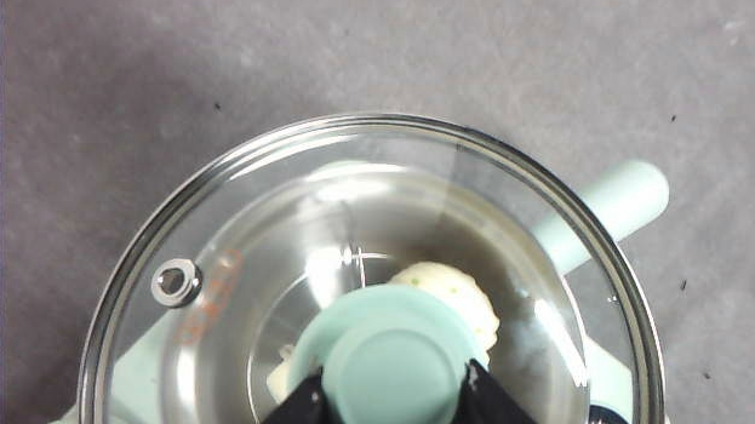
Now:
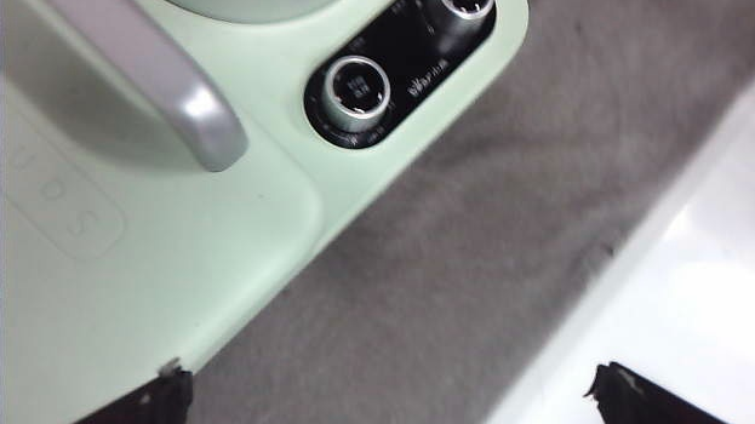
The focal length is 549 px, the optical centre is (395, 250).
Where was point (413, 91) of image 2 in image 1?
out of view
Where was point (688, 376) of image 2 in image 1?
out of view
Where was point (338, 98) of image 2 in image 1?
out of view
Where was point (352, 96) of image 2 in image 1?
out of view
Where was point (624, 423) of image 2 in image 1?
on the gripper
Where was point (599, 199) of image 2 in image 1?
out of view
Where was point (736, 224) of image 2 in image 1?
out of view
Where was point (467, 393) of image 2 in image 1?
out of view
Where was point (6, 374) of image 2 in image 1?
out of view
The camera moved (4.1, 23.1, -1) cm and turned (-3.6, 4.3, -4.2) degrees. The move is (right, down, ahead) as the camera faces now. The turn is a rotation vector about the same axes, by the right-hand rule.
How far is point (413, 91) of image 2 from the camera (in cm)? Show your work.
In image 1: out of view, so can't triangulate
Depth by eye ≈ 29.9 cm
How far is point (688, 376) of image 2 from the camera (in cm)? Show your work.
In image 1: out of view, so can't triangulate
Depth by eye ≈ 37.5 cm
